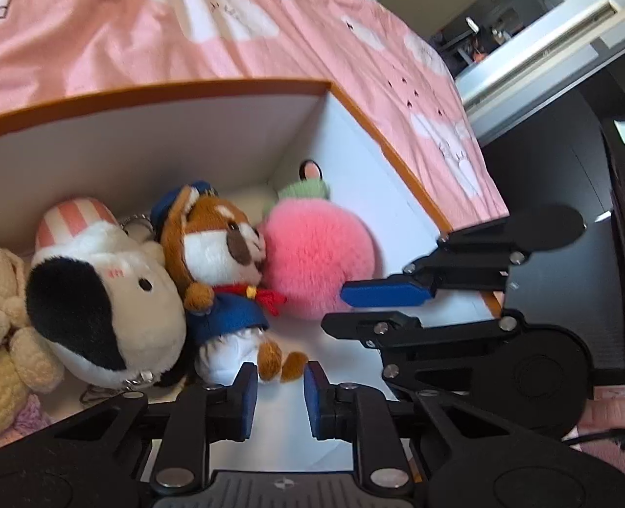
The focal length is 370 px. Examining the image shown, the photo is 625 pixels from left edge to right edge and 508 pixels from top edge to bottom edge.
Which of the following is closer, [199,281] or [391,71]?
[199,281]

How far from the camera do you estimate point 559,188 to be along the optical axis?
164.8cm

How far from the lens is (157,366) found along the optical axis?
15.3 centimetres

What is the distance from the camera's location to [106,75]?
264 millimetres

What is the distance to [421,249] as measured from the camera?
0.228 m

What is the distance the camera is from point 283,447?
214 millimetres

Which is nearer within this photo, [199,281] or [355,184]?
[199,281]

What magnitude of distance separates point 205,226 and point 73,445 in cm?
14.9

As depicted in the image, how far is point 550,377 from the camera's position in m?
0.106

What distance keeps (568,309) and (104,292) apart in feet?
0.613

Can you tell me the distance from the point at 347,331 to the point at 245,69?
1.108 ft

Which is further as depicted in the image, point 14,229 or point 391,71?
point 391,71

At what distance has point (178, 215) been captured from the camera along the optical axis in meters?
0.189

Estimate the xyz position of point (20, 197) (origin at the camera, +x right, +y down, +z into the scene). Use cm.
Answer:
(-15.1, -3.4, 14.5)

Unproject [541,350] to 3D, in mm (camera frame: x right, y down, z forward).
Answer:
(87, 34, 115)

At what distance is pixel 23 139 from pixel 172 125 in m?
0.085

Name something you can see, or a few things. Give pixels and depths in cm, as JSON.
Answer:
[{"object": "box", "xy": [319, 118], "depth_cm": 25.8}]

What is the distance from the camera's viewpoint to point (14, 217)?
0.150 meters
